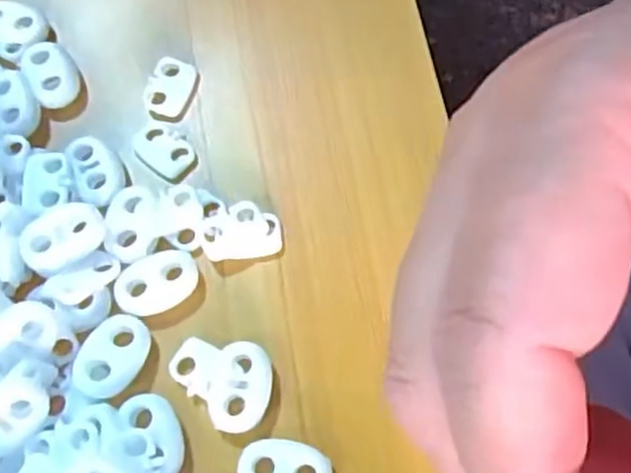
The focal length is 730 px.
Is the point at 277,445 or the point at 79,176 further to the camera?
the point at 79,176

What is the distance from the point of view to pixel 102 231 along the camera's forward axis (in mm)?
199

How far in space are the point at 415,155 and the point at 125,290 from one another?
89mm

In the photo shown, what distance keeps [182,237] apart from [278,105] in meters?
0.051

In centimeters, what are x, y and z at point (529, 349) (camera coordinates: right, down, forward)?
(2.6, 1.4, 8.7)

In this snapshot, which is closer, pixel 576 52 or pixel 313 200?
pixel 576 52

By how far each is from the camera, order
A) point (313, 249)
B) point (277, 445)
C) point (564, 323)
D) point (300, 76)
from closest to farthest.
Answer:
point (564, 323), point (277, 445), point (313, 249), point (300, 76)

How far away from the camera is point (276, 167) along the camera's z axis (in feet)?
0.694

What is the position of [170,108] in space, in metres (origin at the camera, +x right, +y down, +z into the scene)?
(-0.043, -0.038, 0.218)

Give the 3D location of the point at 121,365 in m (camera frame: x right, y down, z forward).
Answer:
(-0.049, 0.033, 0.186)

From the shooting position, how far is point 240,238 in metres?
0.200

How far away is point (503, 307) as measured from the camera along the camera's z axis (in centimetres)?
8.9

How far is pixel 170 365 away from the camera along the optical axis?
0.189 meters

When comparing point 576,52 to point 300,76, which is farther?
point 300,76

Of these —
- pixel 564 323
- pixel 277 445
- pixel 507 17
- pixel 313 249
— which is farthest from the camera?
pixel 507 17

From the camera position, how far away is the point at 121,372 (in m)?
0.185

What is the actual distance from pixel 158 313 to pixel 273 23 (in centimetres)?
10.0

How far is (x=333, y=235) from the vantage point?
0.664 feet

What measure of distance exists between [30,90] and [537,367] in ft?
0.597

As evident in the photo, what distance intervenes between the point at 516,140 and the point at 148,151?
138mm

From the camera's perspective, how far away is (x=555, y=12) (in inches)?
34.25

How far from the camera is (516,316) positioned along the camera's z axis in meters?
0.088

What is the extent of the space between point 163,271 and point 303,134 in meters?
0.058
